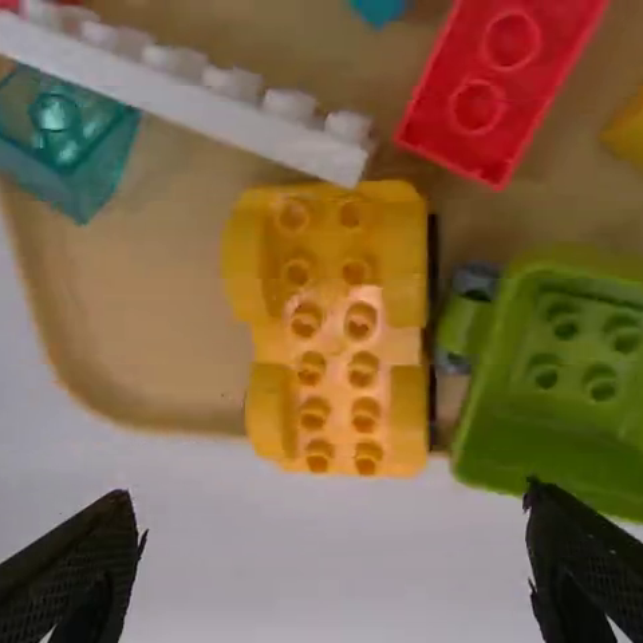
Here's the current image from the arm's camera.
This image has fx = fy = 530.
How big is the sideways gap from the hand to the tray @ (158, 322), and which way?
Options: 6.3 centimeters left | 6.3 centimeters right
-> 6.3 centimeters left
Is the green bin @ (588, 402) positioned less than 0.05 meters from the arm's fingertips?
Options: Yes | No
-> No
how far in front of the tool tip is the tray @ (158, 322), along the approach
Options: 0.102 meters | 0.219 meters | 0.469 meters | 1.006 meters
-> 0.102 meters
